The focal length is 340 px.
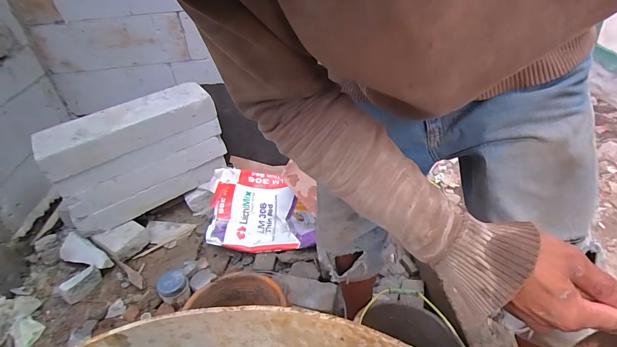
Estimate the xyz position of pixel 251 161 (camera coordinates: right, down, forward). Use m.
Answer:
(-0.259, -0.056, 1.555)

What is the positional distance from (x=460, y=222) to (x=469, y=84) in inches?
4.58

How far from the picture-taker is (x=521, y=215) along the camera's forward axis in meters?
0.459

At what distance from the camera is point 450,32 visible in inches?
8.57

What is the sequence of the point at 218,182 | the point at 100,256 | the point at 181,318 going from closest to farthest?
the point at 181,318, the point at 100,256, the point at 218,182

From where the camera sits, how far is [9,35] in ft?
3.899

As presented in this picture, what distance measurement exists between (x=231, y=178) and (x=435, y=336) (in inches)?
36.65

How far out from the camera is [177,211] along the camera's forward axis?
4.719 ft

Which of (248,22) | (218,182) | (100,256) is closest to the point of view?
(248,22)

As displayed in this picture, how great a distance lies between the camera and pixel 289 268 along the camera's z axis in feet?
3.928

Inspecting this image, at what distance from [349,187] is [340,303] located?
859 millimetres

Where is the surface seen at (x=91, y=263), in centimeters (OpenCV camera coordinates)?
(-71.5, 29.7, 112.7)

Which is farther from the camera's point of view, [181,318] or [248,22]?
[181,318]

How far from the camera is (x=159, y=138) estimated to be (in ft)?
4.011

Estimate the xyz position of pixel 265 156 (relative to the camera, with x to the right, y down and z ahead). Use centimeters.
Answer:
(-20.4, -8.1, 161.7)

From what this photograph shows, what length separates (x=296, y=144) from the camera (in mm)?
355

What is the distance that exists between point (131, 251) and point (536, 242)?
1285mm

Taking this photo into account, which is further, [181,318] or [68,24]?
[68,24]

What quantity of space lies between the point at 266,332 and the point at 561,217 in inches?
18.55

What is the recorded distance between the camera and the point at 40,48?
1.231 m

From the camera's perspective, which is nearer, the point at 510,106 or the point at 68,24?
the point at 510,106

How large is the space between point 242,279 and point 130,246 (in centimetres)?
60.6

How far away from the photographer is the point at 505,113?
443 mm
